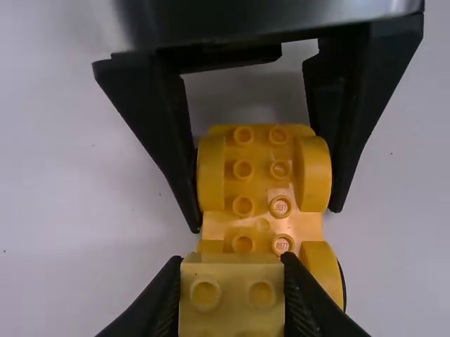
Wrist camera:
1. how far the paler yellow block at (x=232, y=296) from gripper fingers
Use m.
0.011
